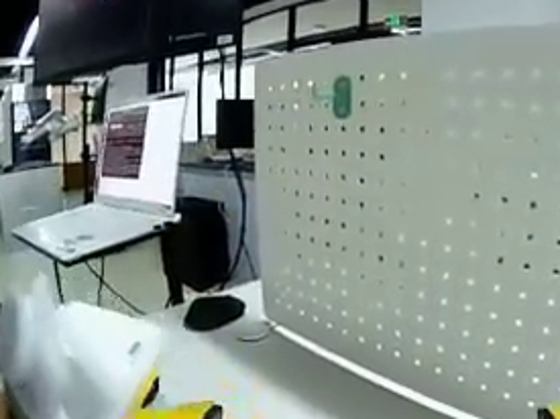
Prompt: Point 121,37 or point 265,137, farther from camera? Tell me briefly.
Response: Between point 121,37 and point 265,137, the greater distance from the camera belongs to point 121,37.

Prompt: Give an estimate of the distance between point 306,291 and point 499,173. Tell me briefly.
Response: The distance of point 306,291 from point 499,173 is about 29.5 cm.

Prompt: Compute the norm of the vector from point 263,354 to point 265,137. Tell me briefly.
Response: Straight-line distance, point 263,354 to point 265,137: 27.9 cm.

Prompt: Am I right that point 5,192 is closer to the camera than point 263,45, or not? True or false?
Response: true

